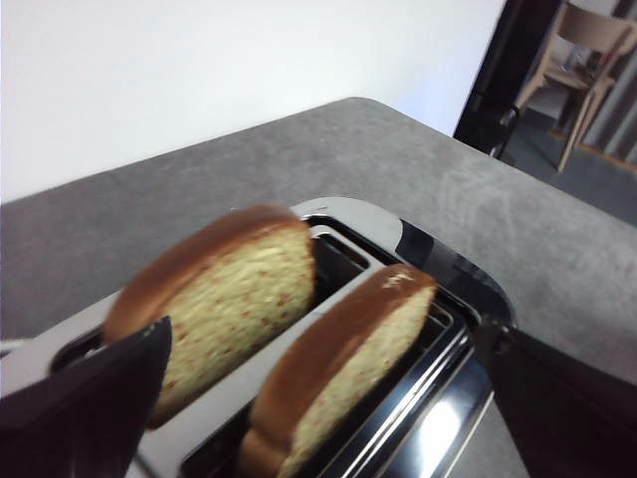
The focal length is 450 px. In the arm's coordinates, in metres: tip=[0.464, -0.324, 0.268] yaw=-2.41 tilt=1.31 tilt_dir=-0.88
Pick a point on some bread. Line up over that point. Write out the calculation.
Bread: at (350, 348)
Spot straight below the gripper: (313, 388)
Error right in the picture ≈ 0.012 m
Error up in the picture ≈ 0.013 m
Picture right, in the arm's axes = (cos(yaw), sin(yaw)) = (cos(-2.41), sin(-2.41)) = (-0.744, -0.668)
Picture up, in the arm's axes = (-sin(yaw), cos(yaw)) = (0.668, -0.744)
Move = error right · picture right + error up · picture up = 0.012 · (-0.744, -0.668) + 0.013 · (0.668, -0.744) = (0.000, -0.018) m
Target = tip + move = (0.464, -0.324) + (0.000, -0.018) = (0.464, -0.342) m
Distance to move = √(0.000² + (-0.018)²) = 0.018 m
Lined up to begin with (within 0.02 m)? 0.018 < 0.02, so yes
